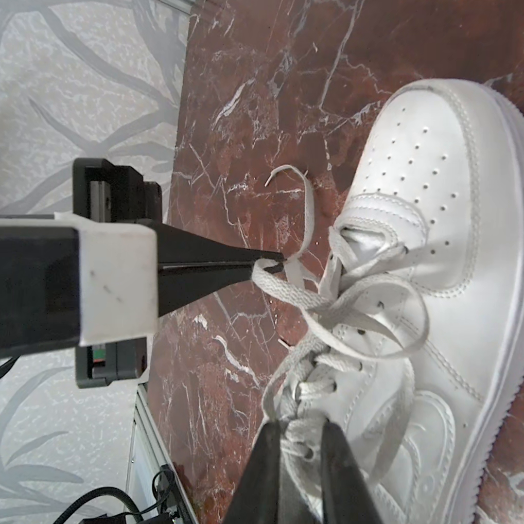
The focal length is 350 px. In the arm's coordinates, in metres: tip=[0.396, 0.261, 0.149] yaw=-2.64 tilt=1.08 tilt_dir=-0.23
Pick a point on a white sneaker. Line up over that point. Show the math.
White sneaker: at (406, 364)
Spot straight below the gripper: (469, 386)
Offset right in the picture ≈ -0.016 m
Offset up in the picture ≈ 0.009 m
Picture right, in the arm's axes = (cos(yaw), sin(yaw)) = (cos(-2.64), sin(-2.64)) = (-0.877, -0.481)
Picture up, in the arm's axes = (-sin(yaw), cos(yaw)) = (0.481, -0.877)
Move = offset right × picture right + offset up × picture up = -0.016 × (-0.877, -0.481) + 0.009 × (0.481, -0.877) = (0.018, 0.000) m
Target = tip + move = (0.396, 0.261) + (0.018, 0.000) = (0.414, 0.261) m
Length of the move = √(0.018² + 0.000²) = 0.018 m
Already lined up (within 0.02 m)? 0.018 < 0.02, so yes
